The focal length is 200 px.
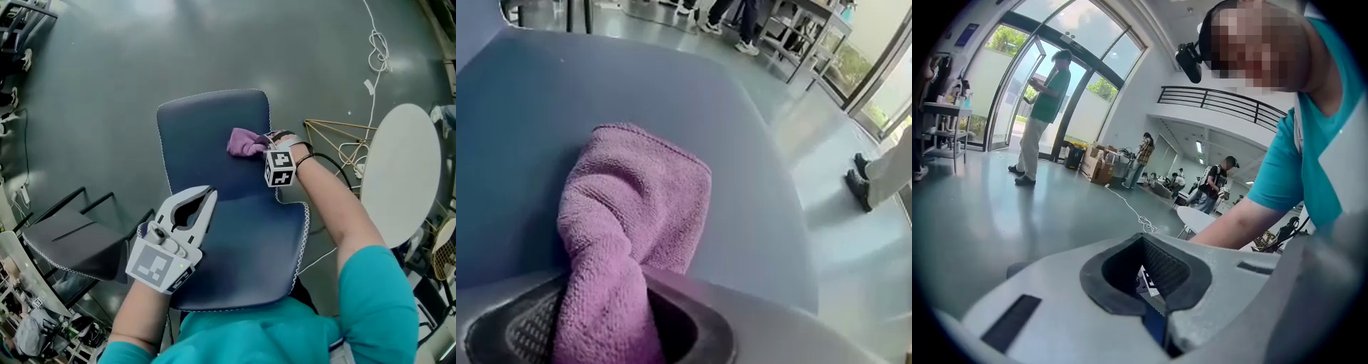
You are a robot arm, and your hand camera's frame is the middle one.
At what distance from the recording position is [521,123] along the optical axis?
0.385ft

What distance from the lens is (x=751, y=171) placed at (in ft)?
0.67

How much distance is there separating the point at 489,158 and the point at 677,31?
78.64 inches

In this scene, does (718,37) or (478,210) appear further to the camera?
(718,37)

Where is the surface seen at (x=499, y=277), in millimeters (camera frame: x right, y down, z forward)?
(-94, 57, 74)

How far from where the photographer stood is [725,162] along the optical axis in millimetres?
193

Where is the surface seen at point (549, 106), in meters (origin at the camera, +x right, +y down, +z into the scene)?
(-0.110, -0.065, 0.136)

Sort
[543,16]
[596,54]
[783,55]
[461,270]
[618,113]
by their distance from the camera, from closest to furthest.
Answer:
1. [461,270]
2. [618,113]
3. [596,54]
4. [543,16]
5. [783,55]

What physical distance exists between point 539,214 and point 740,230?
14.5 cm

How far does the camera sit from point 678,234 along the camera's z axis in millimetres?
116

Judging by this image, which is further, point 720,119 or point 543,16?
point 543,16

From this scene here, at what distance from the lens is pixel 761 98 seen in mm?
1335

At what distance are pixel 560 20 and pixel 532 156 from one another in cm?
175.5

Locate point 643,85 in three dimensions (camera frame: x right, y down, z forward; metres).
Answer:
(-0.039, -0.105, 0.202)

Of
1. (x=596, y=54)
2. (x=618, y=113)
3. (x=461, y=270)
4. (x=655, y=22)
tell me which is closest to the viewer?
(x=461, y=270)

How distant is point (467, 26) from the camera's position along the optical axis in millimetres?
95

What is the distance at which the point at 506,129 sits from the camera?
0.358ft

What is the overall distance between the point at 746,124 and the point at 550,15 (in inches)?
75.27

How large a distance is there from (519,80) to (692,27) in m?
2.25

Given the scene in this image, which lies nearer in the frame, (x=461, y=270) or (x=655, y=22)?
(x=461, y=270)

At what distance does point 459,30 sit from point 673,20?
2257 millimetres

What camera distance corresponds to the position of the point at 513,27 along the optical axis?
16.7 centimetres

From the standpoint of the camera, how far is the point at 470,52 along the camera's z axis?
11.1cm
